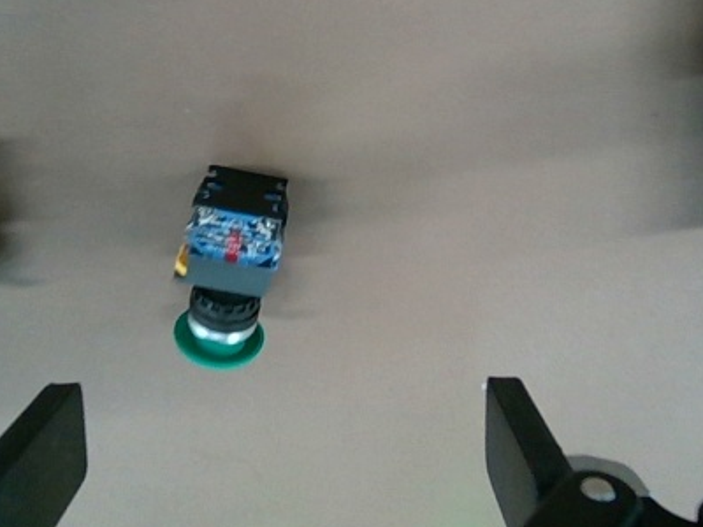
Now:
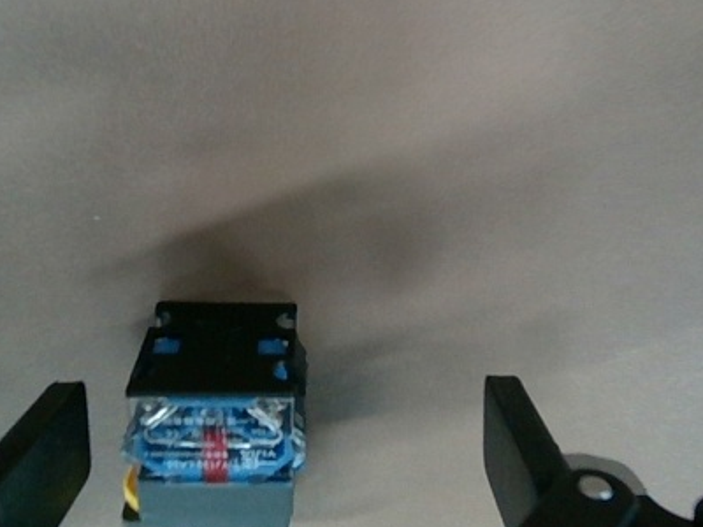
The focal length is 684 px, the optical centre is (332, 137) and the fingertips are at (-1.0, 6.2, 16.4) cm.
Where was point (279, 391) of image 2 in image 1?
[273, 216]
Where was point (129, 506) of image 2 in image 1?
[178, 272]
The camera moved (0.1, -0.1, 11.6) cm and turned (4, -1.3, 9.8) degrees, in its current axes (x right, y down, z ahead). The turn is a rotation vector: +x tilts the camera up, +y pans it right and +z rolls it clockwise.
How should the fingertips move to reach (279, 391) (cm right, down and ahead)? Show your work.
Match in image 1: (273, 216)
Lens distortion: small
With the camera's turn undone = (273, 216) rotated by (-4, 1.3, -9.8) degrees = (307, 272)
Shift in y = 272 − 391 = -119 px
Pixels from centre = 272 − 137 = 135 px
Depth = (focal length × move down − pixels from centre × move ahead) / shift = (684 × (-0.1) − 135 × 11.6) / (-119) = (-68.4 − 1566) / (-119) = -1634.4 / (-119) = 13.7 cm
Right of the camera = (x − centre x) × depth / focal length = (279 − 332) × 13.7 / 684 = -1.1 cm
Down from the camera = (y − centre y) × depth / focal length = (391 − 137) × 13.7 / 684 = 5.1 cm
Offset = (right, down, depth) − fingertips = (-1.1, 5.1, 13.7) − (-1.0, 6.2, 16.4) = (-0.1, -1.1, -2.7) cm
Between the fingers? maybe
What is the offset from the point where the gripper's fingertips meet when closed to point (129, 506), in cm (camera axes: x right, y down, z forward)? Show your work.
Match in image 1: (178, 272)
Lens distortion: small
With the camera's turn undone = (178, 272) rotated by (-4, 1.3, -9.8) degrees = (221, 345)
Shift in y = 345 − 506 = -161 px
Pixels from centre = 345 − 137 = 208 px
Depth = (focal length × move down − pixels from centre × move ahead) / shift = (684 × (-0.1) − 208 × 11.6) / (-161) = (-68.4 − 2412.8) / (-161) = -2481.2 / (-161) = 15.4 cm
Right of the camera = (x − centre x) × depth / focal length = (129 − 332) × 15.4 / 684 = -4.6 cm
Down from the camera = (y − centre y) × depth / focal length = (506 − 137) × 15.4 / 684 = 8.3 cm
Offset = (right, down, depth) − fingertips = (-4.6, 8.3, 15.4) − (-1.0, 6.2, 16.4) = (-3.6, 2.1, -1.0) cm
Between the fingers? no
